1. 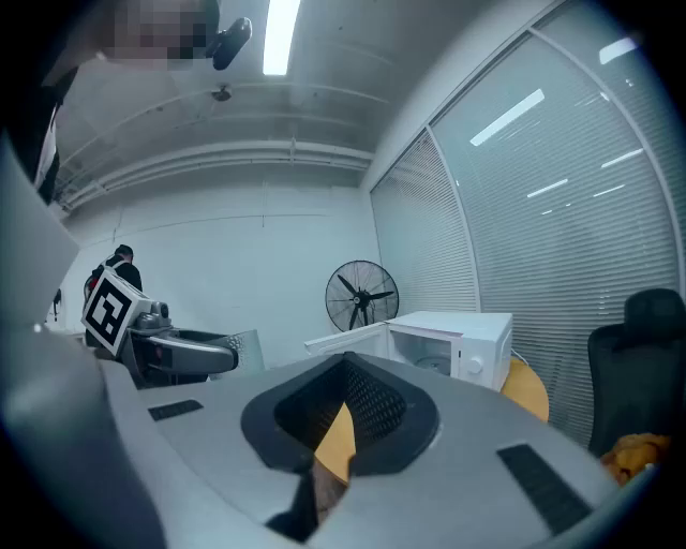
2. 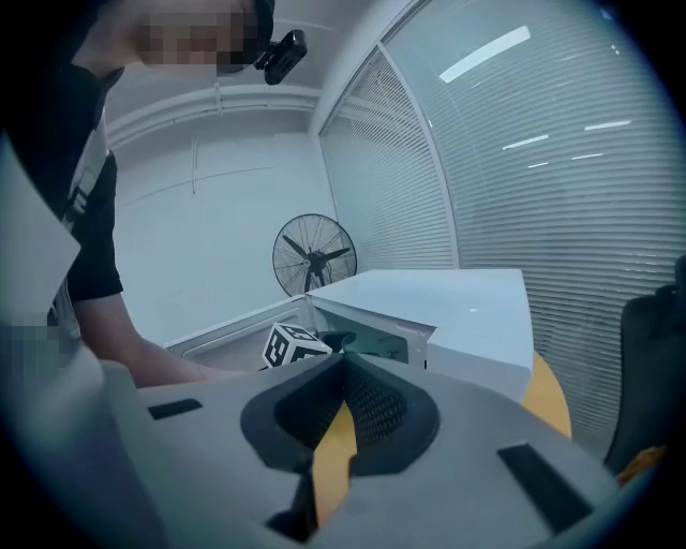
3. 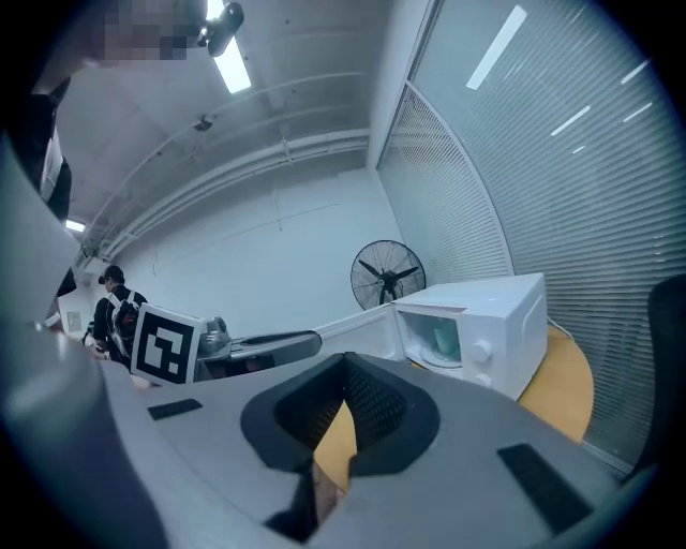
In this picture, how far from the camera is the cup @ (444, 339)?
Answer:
About 50cm.
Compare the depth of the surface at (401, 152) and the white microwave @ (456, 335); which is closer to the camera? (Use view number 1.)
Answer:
The white microwave @ (456, 335).
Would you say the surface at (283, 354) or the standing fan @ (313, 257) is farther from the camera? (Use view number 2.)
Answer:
The standing fan @ (313, 257).
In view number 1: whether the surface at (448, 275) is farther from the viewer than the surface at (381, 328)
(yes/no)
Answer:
Yes.
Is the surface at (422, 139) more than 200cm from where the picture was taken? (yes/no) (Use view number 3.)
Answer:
No.
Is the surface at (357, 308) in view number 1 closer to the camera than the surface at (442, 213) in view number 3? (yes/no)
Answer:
No.
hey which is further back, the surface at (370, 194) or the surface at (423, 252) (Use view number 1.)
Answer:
The surface at (370, 194).
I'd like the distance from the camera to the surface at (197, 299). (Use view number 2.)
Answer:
About 120cm.
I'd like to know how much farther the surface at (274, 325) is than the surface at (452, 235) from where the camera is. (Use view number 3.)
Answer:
About 81cm.
